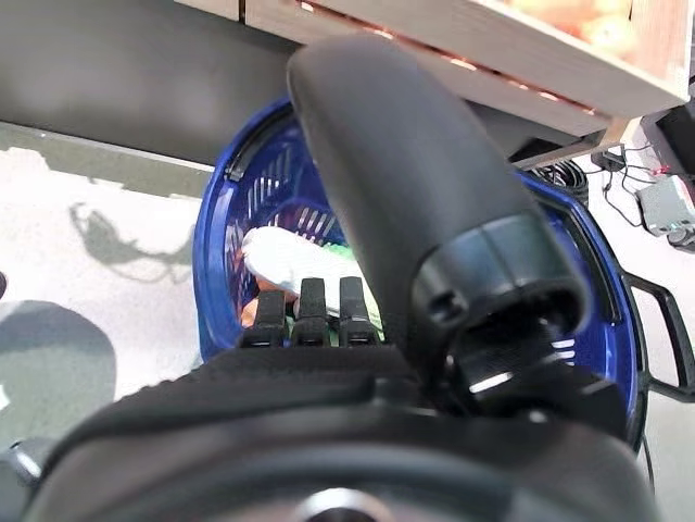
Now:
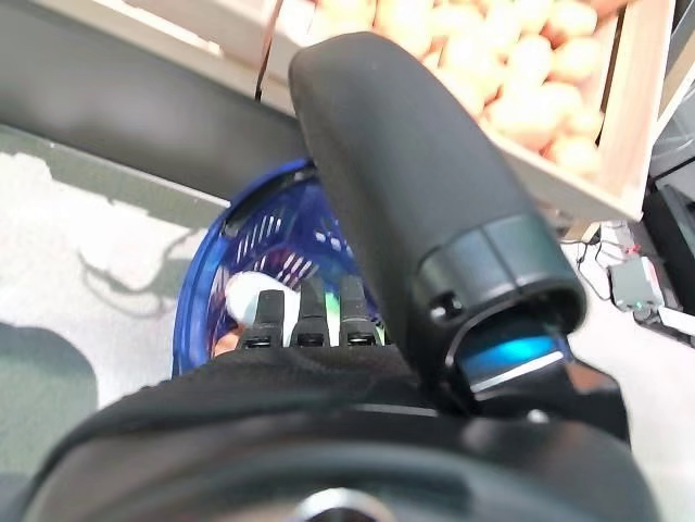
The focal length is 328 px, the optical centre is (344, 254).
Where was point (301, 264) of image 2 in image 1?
[317, 218]
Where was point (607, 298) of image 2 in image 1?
[638, 224]
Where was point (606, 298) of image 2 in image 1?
[637, 224]
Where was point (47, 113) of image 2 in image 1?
[30, 98]
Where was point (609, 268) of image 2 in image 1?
[638, 192]
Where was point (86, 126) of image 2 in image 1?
[72, 106]
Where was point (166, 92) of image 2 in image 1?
[145, 43]
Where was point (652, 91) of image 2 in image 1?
out of view
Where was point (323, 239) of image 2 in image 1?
hidden
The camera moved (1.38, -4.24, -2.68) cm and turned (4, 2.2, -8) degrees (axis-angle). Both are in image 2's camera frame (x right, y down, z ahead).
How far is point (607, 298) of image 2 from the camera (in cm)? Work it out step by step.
In image 1: (638, 224)
Lens distortion: small
With the camera's turn undone = (638, 224) rotated by (-4, -2.2, 8) degrees = (616, 286)
Shift in y = 286 - 298 = -12 px
Pixels from centre = 286 - 254 = 32 px
Depth = (focal length * move down - pixels from centre * move ahead) / shift = (328 * (-4.24) - 32 * (-2.68)) / (-12) = (-1390.72 - (-85.76)) / (-12) = -1304.96 / (-12) = 108.7 cm
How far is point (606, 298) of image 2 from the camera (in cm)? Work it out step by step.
In image 1: (637, 224)
Lens distortion: small
With the camera's turn undone = (637, 224) rotated by (-4, -2.2, 8) degrees = (615, 286)
Shift in y = 286 - 298 = -12 px
Pixels from centre = 286 - 254 = 32 px
Depth = (focal length * move down - pixels from centre * move ahead) / shift = (328 * (-4.24) - 32 * (-2.68)) / (-12) = (-1390.72 - (-85.76)) / (-12) = -1304.96 / (-12) = 108.7 cm
